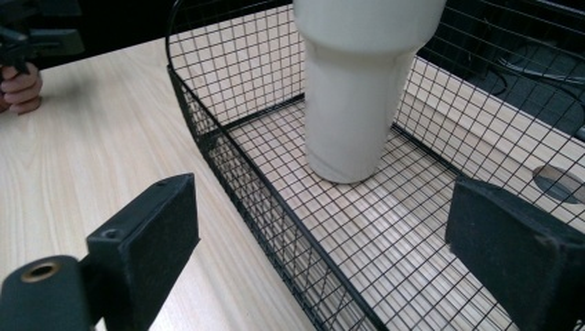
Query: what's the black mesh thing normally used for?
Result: Holding or storing items
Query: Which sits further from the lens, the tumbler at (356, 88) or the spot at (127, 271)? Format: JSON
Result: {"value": "tumbler at (356, 88)"}
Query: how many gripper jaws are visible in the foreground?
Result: Two
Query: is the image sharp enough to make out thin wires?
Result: Yes, the individual grid wires are mostly clear, though the image is a bit soft.
